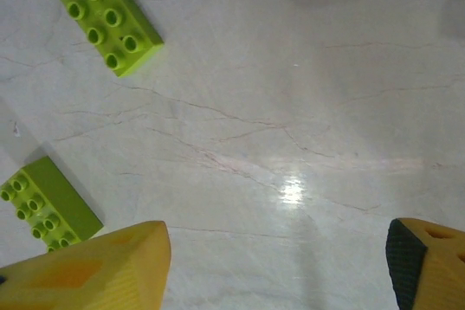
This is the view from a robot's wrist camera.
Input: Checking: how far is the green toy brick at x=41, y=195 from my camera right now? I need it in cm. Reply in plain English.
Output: Around 21.8 centimeters.
